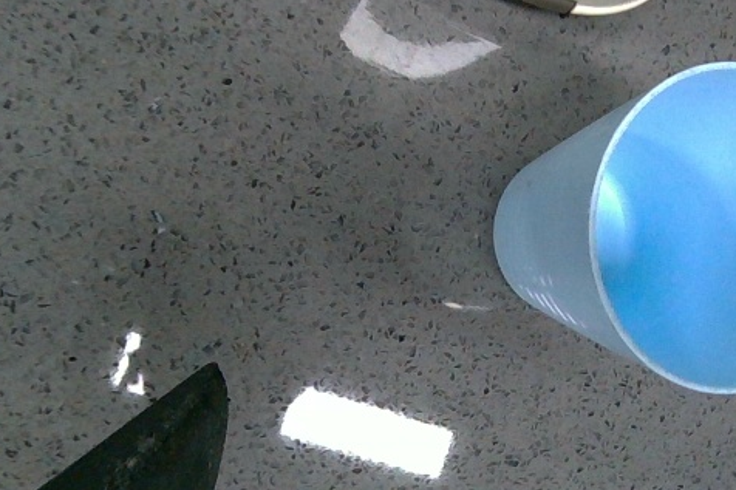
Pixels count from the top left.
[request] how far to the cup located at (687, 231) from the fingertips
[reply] Measured at the fingertips, my distance to the cup located at (687, 231) is 0.128 m.
